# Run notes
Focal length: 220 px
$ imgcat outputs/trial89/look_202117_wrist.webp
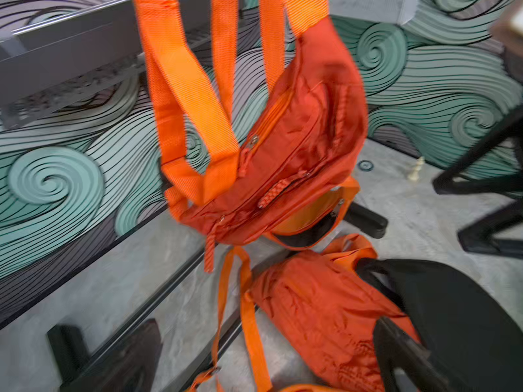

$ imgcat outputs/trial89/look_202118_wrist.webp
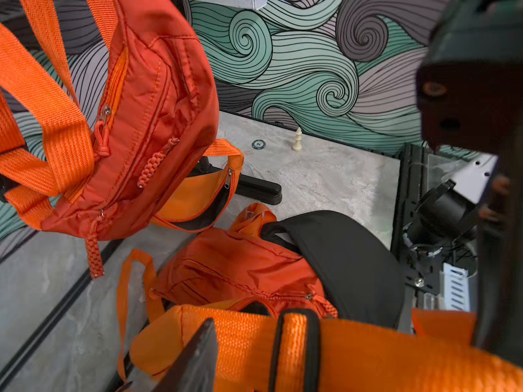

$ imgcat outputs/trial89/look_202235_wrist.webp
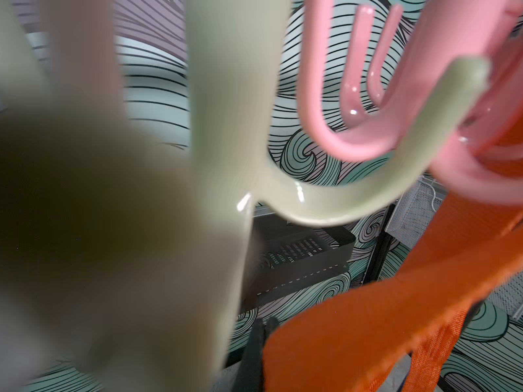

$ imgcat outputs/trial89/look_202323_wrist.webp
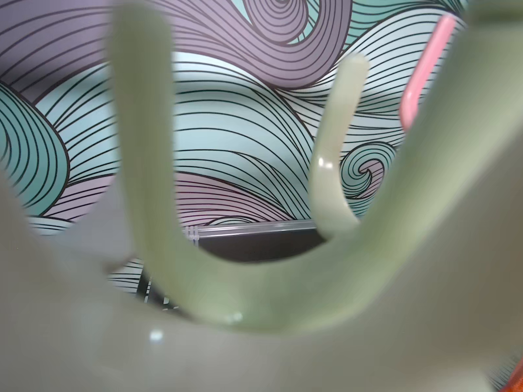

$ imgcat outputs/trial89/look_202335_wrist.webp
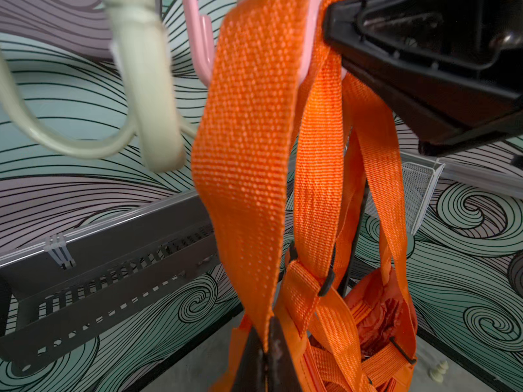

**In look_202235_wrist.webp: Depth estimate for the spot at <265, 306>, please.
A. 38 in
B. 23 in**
B.

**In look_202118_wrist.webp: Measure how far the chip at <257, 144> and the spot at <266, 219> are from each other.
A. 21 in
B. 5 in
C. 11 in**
C.

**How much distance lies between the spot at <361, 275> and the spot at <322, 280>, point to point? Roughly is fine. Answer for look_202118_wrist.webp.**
3 in.

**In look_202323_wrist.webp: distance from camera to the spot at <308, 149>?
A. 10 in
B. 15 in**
B.

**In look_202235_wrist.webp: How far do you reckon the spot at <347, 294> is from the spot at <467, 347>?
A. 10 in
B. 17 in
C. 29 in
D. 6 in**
C.

